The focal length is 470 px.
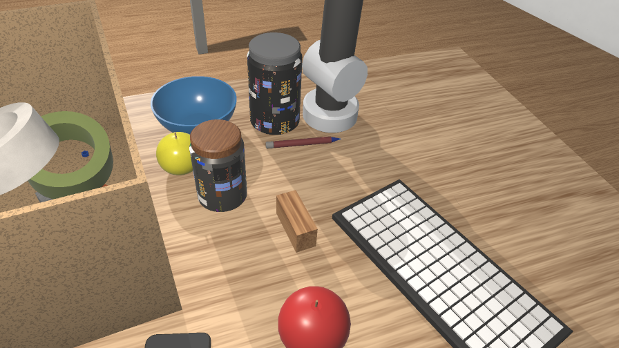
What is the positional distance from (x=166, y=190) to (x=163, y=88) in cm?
19.9

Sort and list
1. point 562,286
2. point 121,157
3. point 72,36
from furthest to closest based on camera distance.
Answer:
point 121,157 → point 72,36 → point 562,286

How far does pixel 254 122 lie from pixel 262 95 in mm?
66

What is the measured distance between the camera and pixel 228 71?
8.611 feet

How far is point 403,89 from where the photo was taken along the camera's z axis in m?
0.924

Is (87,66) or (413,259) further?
(87,66)

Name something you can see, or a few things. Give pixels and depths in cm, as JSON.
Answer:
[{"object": "block", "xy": [296, 221], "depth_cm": 62.5}, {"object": "jar", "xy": [218, 165], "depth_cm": 60.8}, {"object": "bowl", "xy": [193, 103], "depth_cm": 83.8}]

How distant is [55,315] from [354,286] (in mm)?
337

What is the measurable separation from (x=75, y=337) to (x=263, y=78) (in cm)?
42.8

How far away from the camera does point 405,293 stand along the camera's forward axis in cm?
59.0

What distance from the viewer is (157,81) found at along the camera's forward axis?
2521 mm

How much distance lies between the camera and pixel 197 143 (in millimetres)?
602

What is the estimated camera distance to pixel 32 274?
0.430 meters

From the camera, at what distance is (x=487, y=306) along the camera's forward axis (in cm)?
57.3

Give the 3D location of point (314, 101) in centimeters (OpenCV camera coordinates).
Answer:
(0.9, -12.7, 82.3)

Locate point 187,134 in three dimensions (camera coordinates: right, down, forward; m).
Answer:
(-0.183, -0.059, 0.709)

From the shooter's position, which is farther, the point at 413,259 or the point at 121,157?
the point at 121,157

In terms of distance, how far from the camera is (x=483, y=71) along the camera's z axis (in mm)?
986
